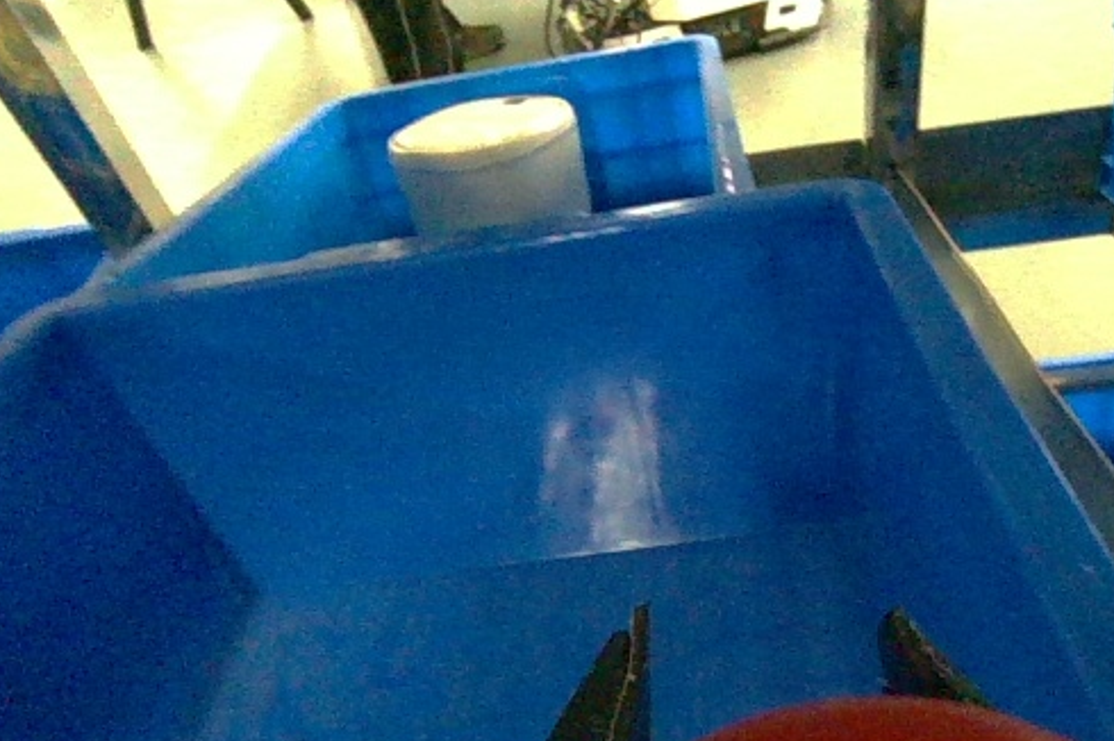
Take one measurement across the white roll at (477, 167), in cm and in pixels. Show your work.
Actual size: about 14.1 cm
Edges: (400, 181), (584, 150)
Apparent size = sqrt((584 - 400)^2 + (181 - 150)^2) = 187 px
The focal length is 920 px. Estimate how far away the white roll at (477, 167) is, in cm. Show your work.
Distance = focal length * actual size / apparent size = 920 * 14.1 / 187 = 69.4 cm
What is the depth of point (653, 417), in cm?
40.9
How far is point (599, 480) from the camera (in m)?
0.428
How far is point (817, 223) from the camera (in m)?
0.356
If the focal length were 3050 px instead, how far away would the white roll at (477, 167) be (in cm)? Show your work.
Distance = focal length * actual size / apparent size = 3050 * 14.1 / 187 = 230.0 cm
